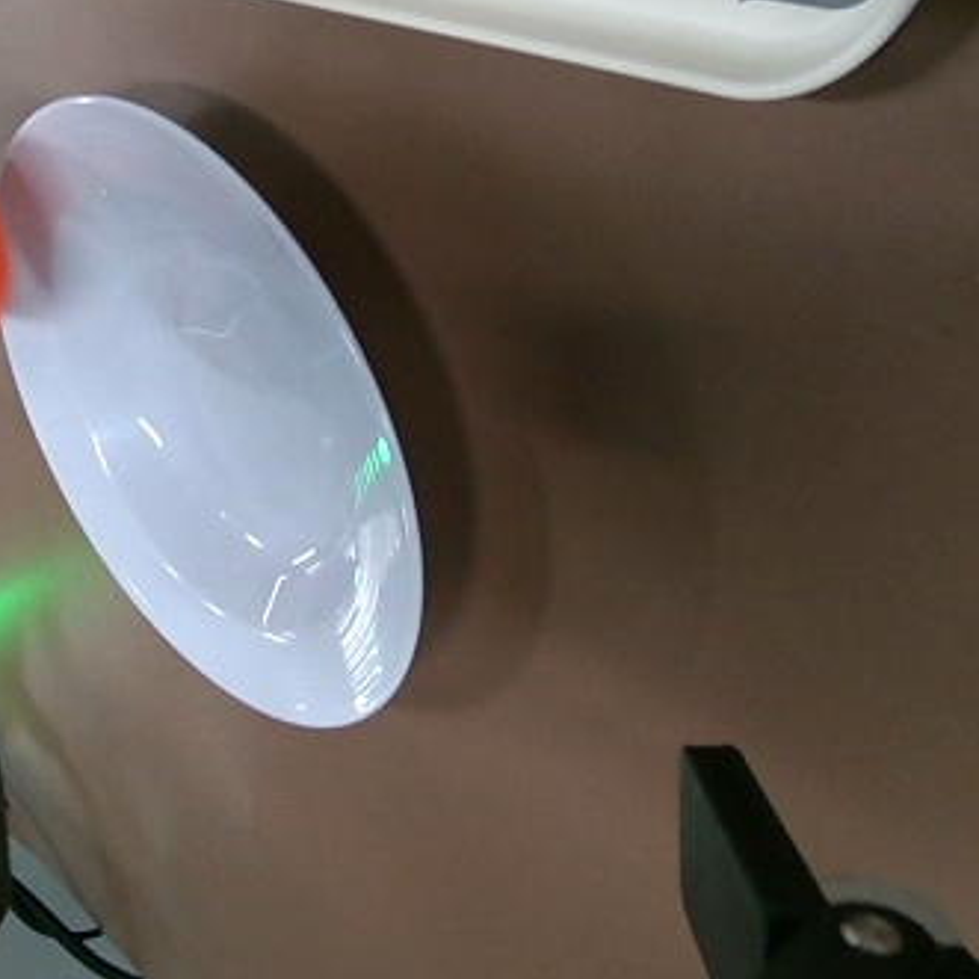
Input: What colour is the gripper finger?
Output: Black
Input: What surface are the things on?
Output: A plain brown tabletop
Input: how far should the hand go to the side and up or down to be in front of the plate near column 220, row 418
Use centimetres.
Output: 5.7 left and 0.7 up
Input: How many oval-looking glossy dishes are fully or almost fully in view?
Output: There is one.
